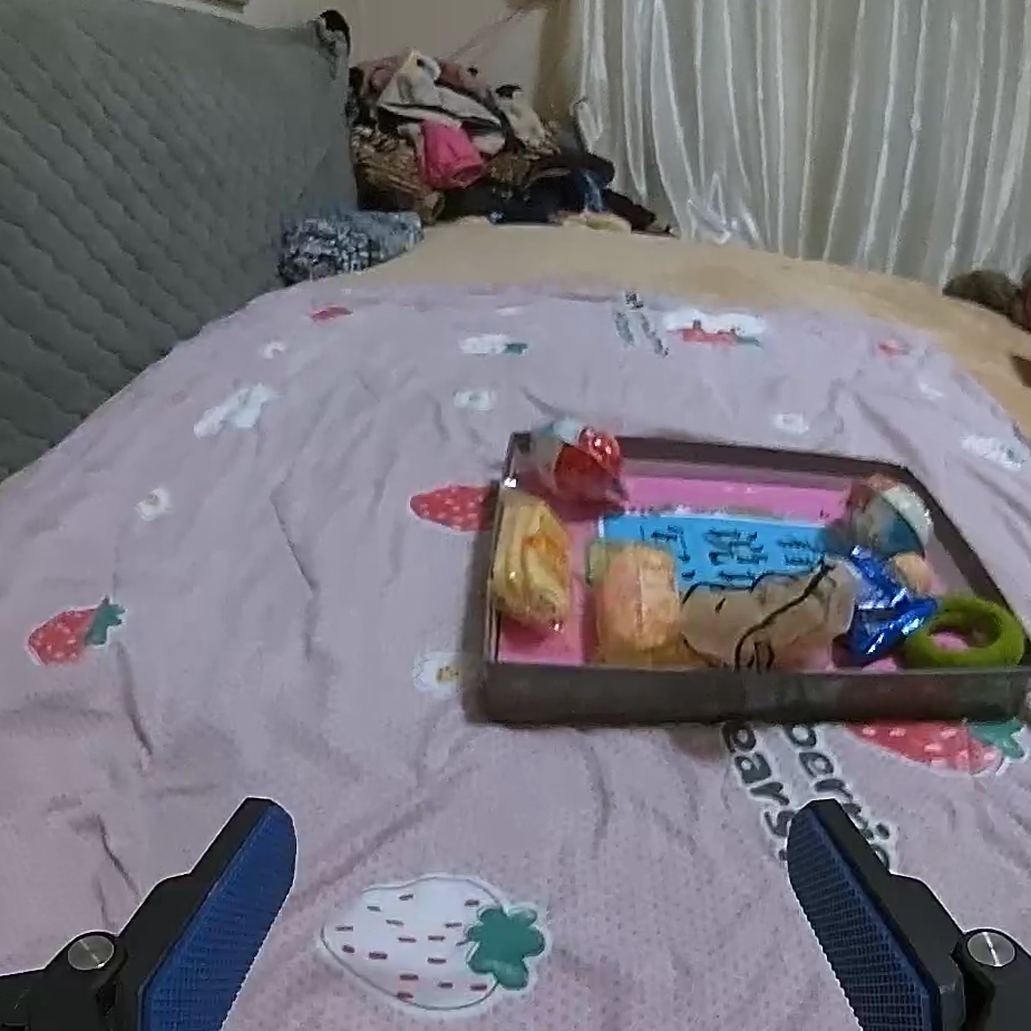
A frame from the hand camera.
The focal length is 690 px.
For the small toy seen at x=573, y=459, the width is 59 millimeters.
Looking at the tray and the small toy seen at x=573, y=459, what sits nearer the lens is the tray.
